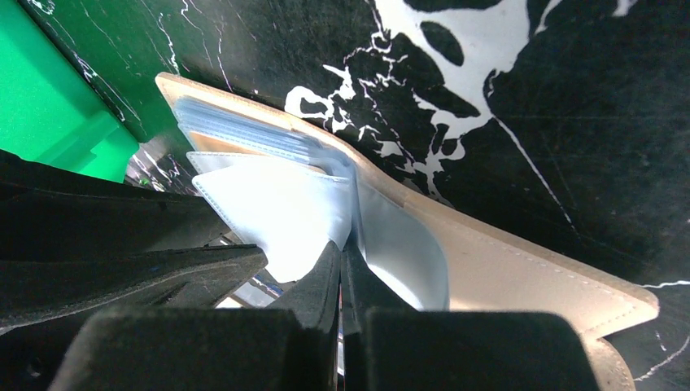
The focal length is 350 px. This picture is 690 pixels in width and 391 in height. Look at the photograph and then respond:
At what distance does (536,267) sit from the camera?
8.1 cm

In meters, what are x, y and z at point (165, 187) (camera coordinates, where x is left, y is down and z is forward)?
(0.153, -0.010, 0.299)

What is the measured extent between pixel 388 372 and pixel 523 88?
0.177 ft

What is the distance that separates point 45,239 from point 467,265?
13.6cm

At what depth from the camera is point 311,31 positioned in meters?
0.08

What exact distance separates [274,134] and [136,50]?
7.1cm

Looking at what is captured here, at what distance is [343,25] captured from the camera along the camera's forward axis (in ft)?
0.24

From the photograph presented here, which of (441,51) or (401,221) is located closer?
(441,51)

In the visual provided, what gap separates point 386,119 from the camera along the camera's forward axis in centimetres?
8.7

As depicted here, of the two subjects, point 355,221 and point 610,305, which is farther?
point 355,221

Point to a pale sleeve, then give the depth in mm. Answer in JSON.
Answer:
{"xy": [277, 212], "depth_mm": 138}

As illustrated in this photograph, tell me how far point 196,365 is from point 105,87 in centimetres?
20.7

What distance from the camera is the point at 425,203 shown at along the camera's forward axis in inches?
3.54

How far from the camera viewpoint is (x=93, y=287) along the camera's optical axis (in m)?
0.10

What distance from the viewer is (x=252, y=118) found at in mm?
115

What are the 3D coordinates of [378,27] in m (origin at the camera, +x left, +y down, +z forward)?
(-0.006, -0.033, 0.068)

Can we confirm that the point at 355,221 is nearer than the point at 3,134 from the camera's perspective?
Yes

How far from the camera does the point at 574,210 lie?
7.6 cm
